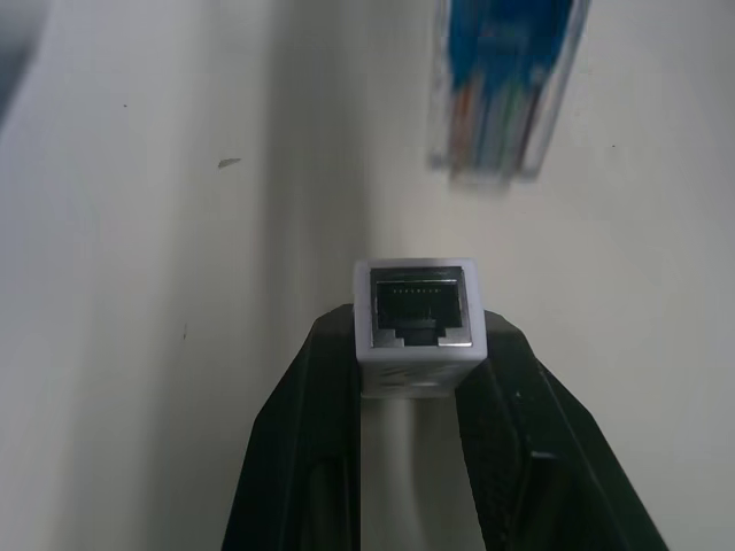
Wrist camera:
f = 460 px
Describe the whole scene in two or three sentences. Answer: A black gripper holds a small white block with a network-style socket facing the camera, above a plain pale surface. A blurry clear plug with a blue part and colored wires inside is at the top of the view. The pale surface has a few small dark marks on it.
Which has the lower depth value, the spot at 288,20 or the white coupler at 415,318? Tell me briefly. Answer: That's the white coupler at 415,318.
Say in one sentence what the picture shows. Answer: The picture shows a black gripper holding a white network coupler, with a clear cable plug blurred above it against a pale surface.
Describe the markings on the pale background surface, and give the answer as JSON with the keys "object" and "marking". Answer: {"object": "pale background surface", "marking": "a few small dark specks and marks"}
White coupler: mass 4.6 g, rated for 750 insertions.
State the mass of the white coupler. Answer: 4.6 g
